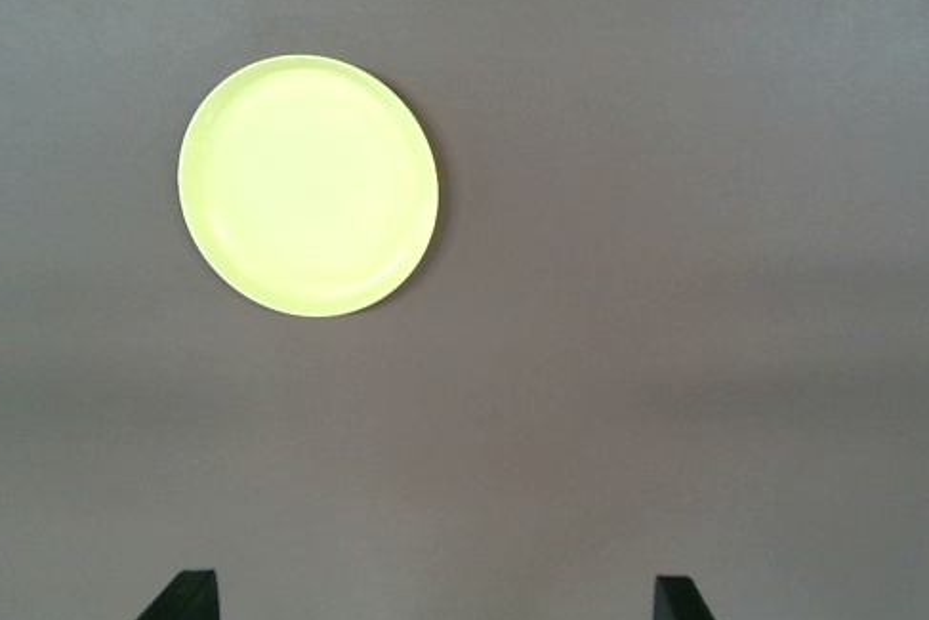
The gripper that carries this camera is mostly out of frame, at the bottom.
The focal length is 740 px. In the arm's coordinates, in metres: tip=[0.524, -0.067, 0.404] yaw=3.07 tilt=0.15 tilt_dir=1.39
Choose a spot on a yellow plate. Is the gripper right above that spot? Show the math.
Yellow plate: at (308, 178)
Going straight down, the gripper lands at: (481, 261)
Gap right in the picture ≈ -0.127 m
Gap up in the picture ≈ 0.063 m
Picture right, in the arm's axes = (cos(yaw), sin(yaw)) = (cos(3.07), sin(3.07)) = (-0.997, 0.072)
Picture up, in the arm's axes = (-sin(yaw), cos(yaw)) = (-0.072, -0.997)
Move = gap right × picture right + gap up × picture up = -0.127 × (-0.997, 0.072) + 0.063 × (-0.072, -0.997) = (0.122, -0.072) m
Goal = tip + move = (0.524, -0.067) + (0.122, -0.072) = (0.646, -0.139) m
Distance to move = √(0.122² + (-0.072)²) = 0.142 m
Lined up (within 0.02 m)? 0.142 ≥ 0.02, so no
